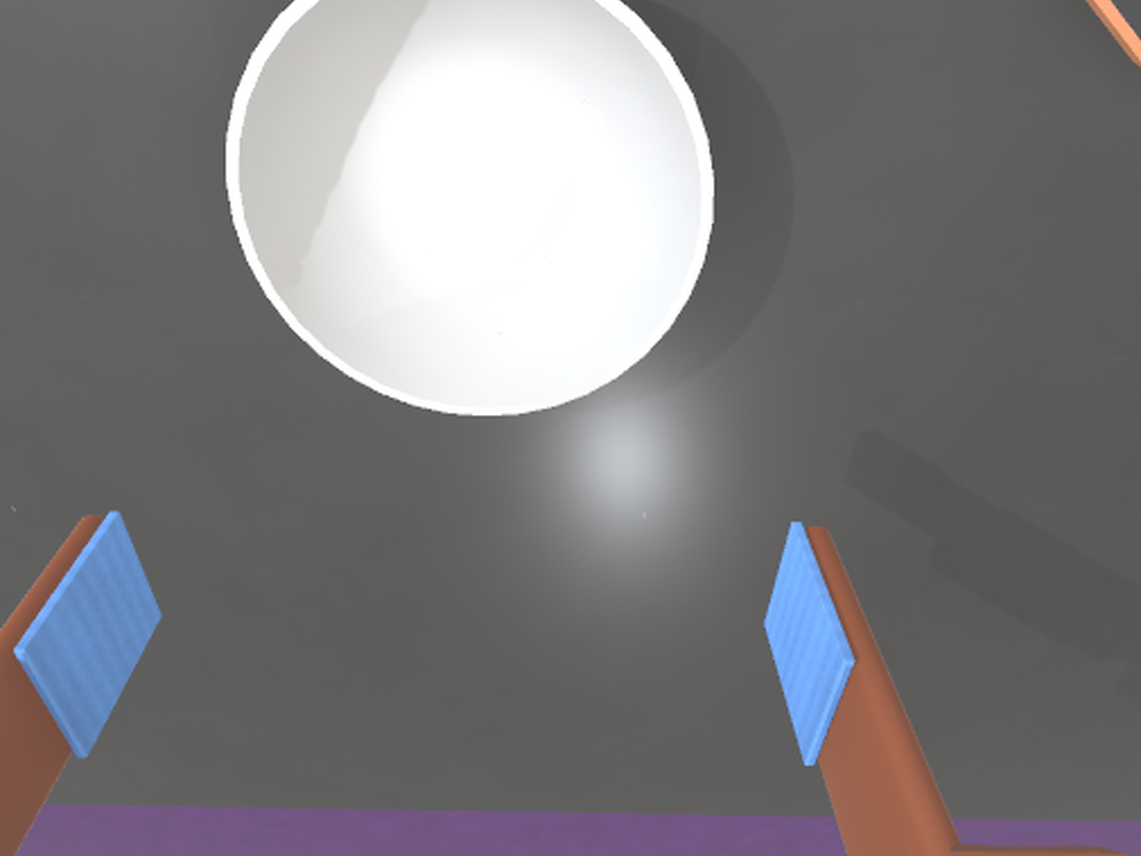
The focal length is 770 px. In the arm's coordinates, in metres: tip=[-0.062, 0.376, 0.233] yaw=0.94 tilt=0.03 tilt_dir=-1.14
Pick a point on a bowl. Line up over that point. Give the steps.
Bowl: at (468, 177)
Going straight down, the gripper lands at: (521, 159)
Offset right in the image ≈ -0.014 m
Offset up in the image ≈ -0.006 m
Image right, in the arm's axes = (cos(yaw), sin(yaw)) = (cos(0.94), sin(0.94)) = (0.590, 0.808)
Image up, in the arm's axes = (-sin(yaw), cos(yaw)) = (-0.808, 0.590)
Move = offset right × image right + offset up × image up = -0.014 × (0.590, 0.808) + (-0.006) × (-0.808, 0.590) = (-0.003, -0.015) m
Target = tip + move = (-0.062, 0.376) + (-0.003, -0.015) = (-0.065, 0.361) m
Distance to move = √((-0.003)² + (-0.015)²) = 0.015 m
Already lined up (within 0.02 m)? 0.015 < 0.02, so yes
